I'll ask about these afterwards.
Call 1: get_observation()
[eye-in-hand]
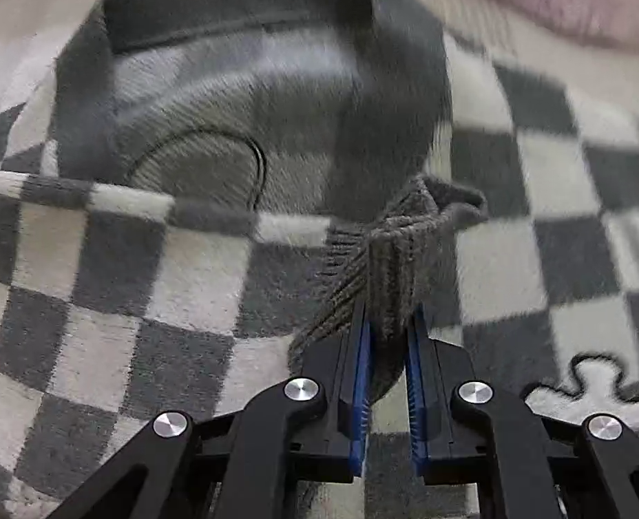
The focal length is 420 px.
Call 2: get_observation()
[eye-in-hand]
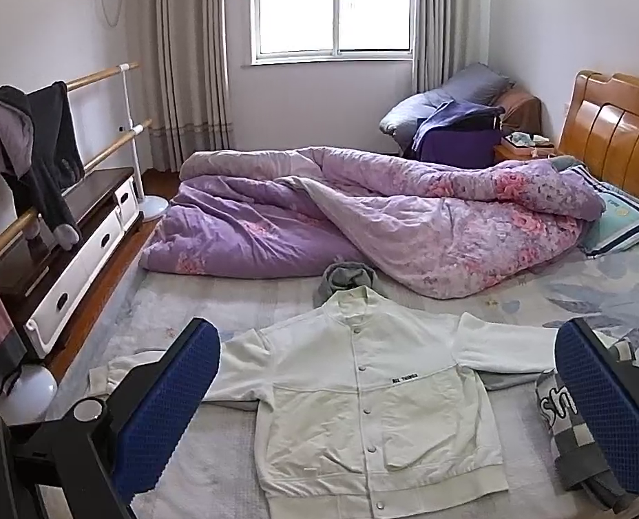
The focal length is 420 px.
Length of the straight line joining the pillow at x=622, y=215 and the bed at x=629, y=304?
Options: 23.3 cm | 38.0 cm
38.0 cm
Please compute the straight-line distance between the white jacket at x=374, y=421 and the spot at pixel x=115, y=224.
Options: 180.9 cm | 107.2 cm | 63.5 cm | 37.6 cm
180.9 cm
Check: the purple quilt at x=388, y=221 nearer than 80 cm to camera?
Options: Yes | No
No
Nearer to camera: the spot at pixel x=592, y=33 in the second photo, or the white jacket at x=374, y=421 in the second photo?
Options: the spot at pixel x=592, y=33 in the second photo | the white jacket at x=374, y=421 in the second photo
the white jacket at x=374, y=421 in the second photo
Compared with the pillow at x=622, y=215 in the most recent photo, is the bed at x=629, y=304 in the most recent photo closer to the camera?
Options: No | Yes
Yes
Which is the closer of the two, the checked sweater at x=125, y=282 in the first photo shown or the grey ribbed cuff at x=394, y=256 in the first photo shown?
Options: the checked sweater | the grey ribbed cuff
the grey ribbed cuff
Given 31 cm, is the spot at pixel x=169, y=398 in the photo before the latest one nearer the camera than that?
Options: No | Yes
Yes
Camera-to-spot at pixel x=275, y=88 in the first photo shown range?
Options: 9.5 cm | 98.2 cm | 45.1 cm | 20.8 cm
20.8 cm
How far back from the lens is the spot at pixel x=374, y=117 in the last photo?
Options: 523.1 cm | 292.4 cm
292.4 cm
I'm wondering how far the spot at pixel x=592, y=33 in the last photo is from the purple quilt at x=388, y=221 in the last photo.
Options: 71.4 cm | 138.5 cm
138.5 cm
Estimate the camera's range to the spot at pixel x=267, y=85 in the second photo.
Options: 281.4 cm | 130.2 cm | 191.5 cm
281.4 cm
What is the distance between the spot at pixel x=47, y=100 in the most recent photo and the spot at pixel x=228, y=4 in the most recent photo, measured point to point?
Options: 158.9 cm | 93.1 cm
158.9 cm
